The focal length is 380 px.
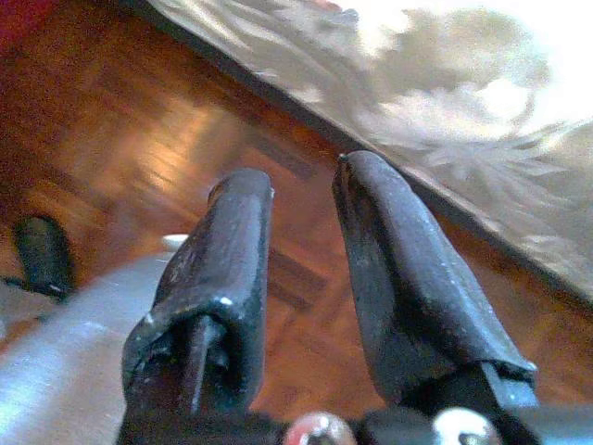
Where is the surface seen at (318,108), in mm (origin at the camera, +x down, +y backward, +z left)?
(-143, -476, -31)

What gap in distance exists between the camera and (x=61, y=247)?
621 millimetres

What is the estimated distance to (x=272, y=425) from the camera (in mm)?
52

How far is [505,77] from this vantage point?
0.290 metres

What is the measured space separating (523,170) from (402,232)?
38.2 centimetres

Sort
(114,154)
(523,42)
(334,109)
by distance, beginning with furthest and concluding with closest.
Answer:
(114,154) → (334,109) → (523,42)

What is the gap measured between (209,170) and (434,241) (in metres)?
0.623

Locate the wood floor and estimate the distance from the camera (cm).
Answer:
(140, 138), 63.3 cm

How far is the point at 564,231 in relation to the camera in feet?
1.470

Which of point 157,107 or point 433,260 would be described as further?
point 157,107

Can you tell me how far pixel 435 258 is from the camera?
0.061 metres

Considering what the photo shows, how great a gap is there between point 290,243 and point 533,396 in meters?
0.639

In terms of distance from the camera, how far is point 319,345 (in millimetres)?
735

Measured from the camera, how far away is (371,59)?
33.0 cm

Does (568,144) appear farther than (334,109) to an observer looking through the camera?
No

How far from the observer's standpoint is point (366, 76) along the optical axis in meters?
0.356

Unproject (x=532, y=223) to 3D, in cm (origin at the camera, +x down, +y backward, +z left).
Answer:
(0.6, -47.5, -30.8)

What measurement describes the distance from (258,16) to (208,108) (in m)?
0.313
